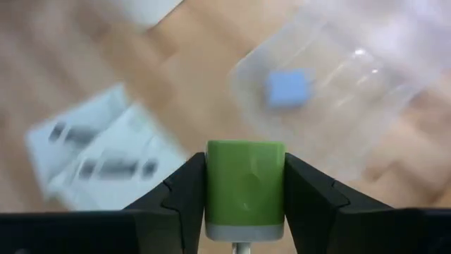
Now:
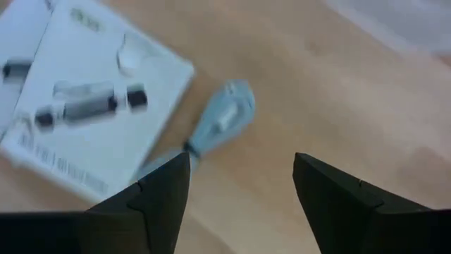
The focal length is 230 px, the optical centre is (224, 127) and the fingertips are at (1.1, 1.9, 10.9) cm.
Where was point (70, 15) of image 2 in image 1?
[127, 122]
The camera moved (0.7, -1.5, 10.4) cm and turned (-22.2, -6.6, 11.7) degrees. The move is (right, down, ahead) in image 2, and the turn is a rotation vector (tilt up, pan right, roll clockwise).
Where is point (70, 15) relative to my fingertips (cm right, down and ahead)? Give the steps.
Match in image 1: (127, 122)
Lens distortion: small
With the camera's turn undone = (127, 122) rotated by (22.2, 6.6, -11.7) degrees = (143, 49)
Disparity in x = 143 - 70 = 73 px
Pixels from centre = 143 - 224 = -81 px
Depth = (focal length * move right - pixels from centre * move ahead) / disparity = (230 * 0.7 - (-81) * 10.4) / 73 = (161 - (-842.4)) / 73 = 1003.4 / 73 = 13.7 cm
Right of the camera: about -9.3 cm
Down from the camera: about -6.8 cm
Offset = (right, down, depth) - fingertips = (-9.3, -6.8, 13.7) - (1.1, 1.9, 10.9) = (-10.4, -8.7, 2.8) cm
Is that point where the fingertips would close? no
